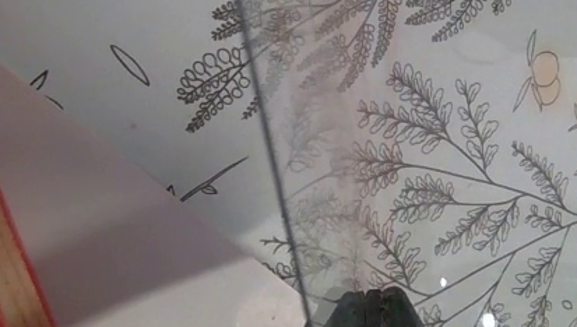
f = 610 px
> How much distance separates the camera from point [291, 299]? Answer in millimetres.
~121 mm.
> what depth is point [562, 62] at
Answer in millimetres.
~142 mm.
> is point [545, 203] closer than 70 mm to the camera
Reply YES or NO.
NO.
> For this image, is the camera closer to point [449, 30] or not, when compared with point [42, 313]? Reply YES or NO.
NO.
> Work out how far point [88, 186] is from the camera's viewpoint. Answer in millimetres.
~101 mm.
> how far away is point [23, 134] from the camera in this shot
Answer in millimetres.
~95 mm.
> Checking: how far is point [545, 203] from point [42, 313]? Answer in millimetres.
~114 mm.
